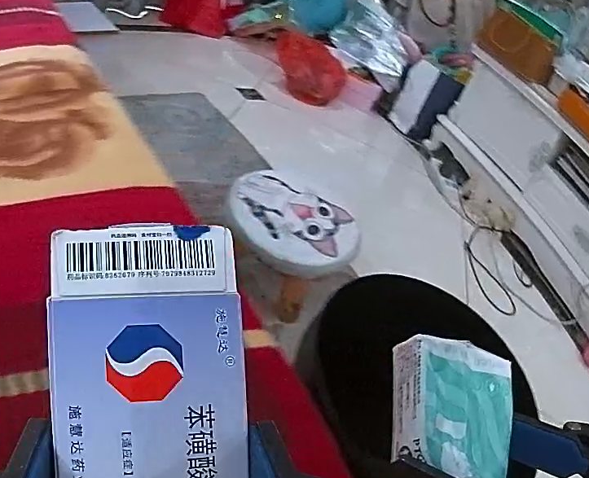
Prompt: When you look at this photo, can you tell me which of the two, the cat-face stool at [292, 222] or the low white cabinet at [565, 190], is positioned farther away from the camera that took it?
Response: the low white cabinet

Prompt: Which is further off, the pack at [455, 418] or the spot at pixel [206, 346]?
Response: the pack at [455, 418]

Prompt: distance from camera to the spot at pixel [220, 399]? [inches]
Response: approx. 4.3 inches

Prompt: At what distance from the camera does the spot at pixel [24, 366] appear? [inches]
Response: approx. 8.2 inches

Prompt: At what distance from the camera does the spot at pixel [287, 393] appear? [inches]
Response: approx. 10.2 inches

Prompt: hey which is further back, the blue-and-white medicine box at [150, 434] or the spot at pixel [476, 184]
Response: the spot at pixel [476, 184]

Prompt: So how far is the pack at [455, 418] from the spot at pixel [206, 346]? [inches]
Response: approx. 4.1 inches

Prompt: The spot at pixel [170, 42] or the spot at pixel [246, 453], which one's closer?
Response: the spot at pixel [246, 453]

